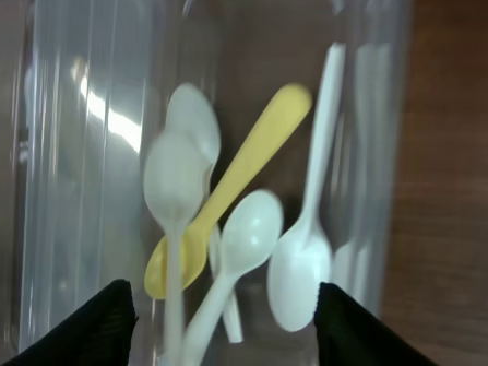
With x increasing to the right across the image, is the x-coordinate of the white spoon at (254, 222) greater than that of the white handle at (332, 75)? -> no
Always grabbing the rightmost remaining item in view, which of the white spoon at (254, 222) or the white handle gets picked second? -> the white spoon
